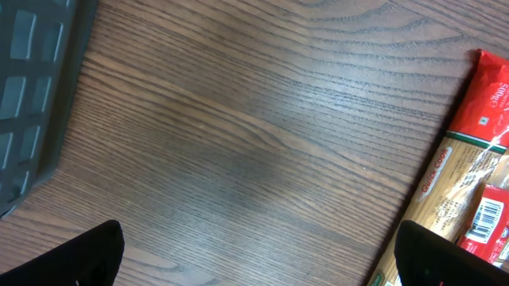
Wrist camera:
The end effector points straight at the red packet near (483,241) after shifting one hundred sixty-eight millimetres to the right and seventy-five millimetres down.
Along the tool axis, the red packet near (483,241) sits beyond the tool tip by sixty-seven millimetres.
Right now, the package near (474,144) is one hundred ninety-nine millimetres from the gripper tips.
